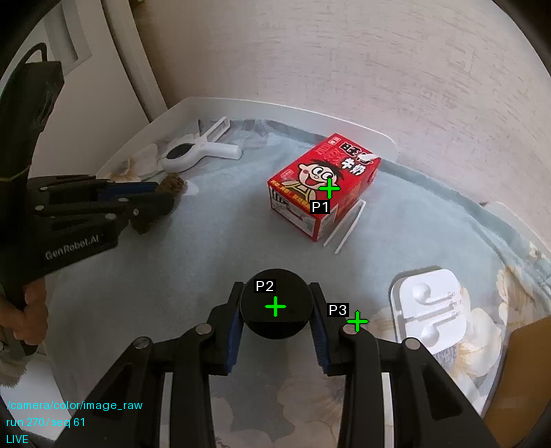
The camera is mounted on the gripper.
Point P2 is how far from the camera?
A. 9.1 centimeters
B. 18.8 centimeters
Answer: A
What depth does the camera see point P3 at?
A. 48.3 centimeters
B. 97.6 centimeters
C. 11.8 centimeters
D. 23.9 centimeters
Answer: C
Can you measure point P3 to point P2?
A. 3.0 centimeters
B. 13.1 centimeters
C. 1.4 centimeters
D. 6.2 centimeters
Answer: D
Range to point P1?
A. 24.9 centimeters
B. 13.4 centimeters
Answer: B
